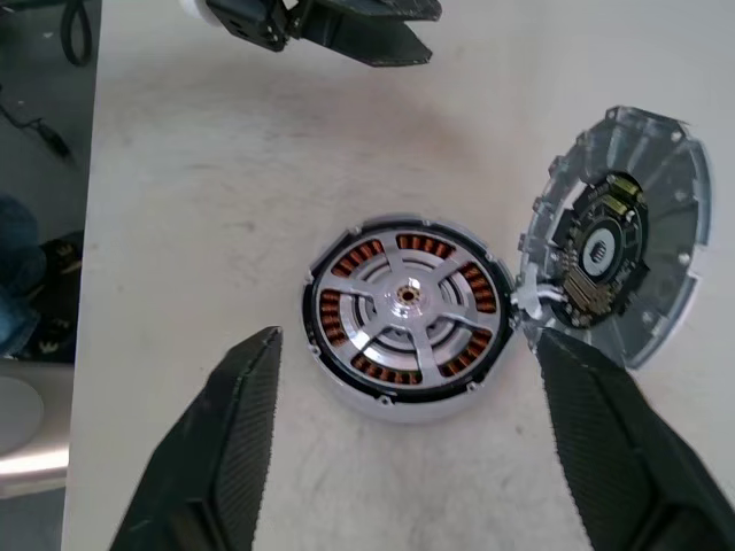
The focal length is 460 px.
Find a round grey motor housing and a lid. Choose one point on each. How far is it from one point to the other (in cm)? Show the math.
Round grey motor housing: pixel (391, 406), depth ≈ 17.1 cm
Lid: pixel (614, 247), depth ≈ 13.7 cm
Difference across the image ≈ 8.8 cm
Depth difference = 17.1 − 13.7 = 3.4 cm
Distance = √(difference across the image² + depth difference²) = √(8.8² + 3.4²) = 9.4 cm
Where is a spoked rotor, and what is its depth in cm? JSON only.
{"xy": [405, 300], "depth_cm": 18.7}
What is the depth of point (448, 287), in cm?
19.3
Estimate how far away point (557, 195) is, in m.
0.166
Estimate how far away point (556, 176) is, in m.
0.166
